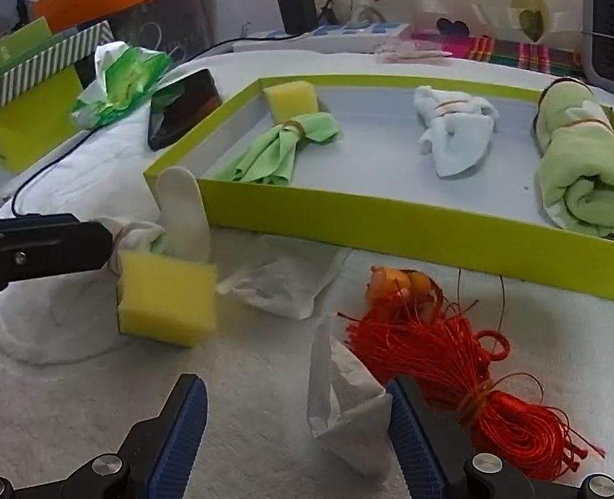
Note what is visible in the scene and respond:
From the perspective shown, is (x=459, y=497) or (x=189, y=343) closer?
(x=459, y=497)

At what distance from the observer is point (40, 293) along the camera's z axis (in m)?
0.227

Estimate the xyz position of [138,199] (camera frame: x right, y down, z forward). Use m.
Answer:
(-0.125, -0.039, 0.287)

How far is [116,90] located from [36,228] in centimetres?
41.8

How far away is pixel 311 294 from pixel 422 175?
0.354 ft

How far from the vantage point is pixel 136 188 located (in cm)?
29.9

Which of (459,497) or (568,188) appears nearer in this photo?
(459,497)

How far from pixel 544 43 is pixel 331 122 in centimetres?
40.4

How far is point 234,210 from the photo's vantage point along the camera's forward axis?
8.53 inches

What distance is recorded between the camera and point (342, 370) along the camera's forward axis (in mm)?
117

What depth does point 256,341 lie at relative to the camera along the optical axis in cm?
17.2

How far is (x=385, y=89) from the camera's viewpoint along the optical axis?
11.23 inches

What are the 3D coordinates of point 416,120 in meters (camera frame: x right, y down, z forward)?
(0.080, -0.094, 0.282)

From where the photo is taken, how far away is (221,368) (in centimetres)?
16.5

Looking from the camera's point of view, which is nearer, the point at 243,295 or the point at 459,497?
the point at 459,497

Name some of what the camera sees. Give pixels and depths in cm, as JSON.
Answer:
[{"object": "white pouch", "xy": [349, 407], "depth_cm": 11.3}]

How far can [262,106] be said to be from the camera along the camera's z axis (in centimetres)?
33.1

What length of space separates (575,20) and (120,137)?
576 millimetres
